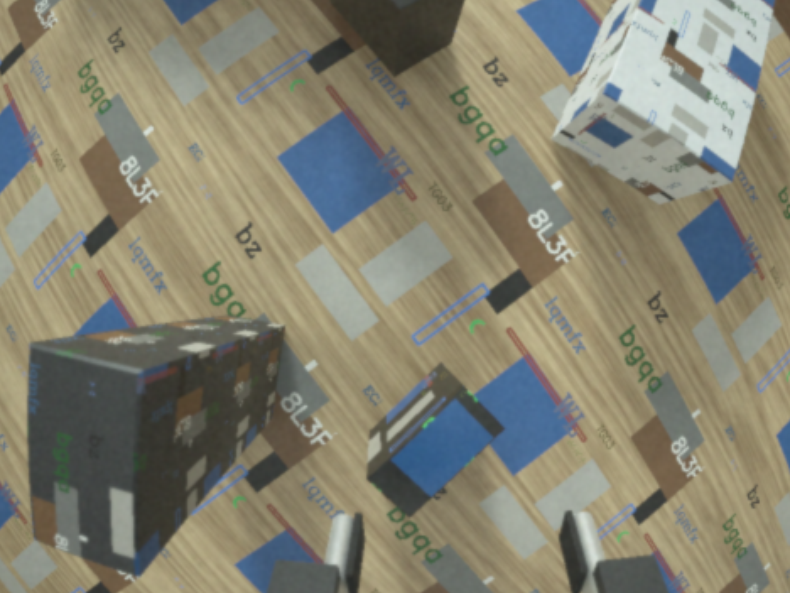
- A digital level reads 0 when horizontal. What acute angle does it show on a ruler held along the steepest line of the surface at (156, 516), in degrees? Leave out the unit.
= 90
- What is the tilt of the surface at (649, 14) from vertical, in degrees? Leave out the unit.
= 89
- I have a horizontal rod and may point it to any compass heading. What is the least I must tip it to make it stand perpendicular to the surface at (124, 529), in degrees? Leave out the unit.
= 89
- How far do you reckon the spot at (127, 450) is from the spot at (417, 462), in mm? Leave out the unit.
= 112
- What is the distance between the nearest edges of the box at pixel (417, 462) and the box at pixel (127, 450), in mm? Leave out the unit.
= 50
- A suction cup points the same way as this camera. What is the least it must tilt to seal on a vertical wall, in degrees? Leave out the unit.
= 88
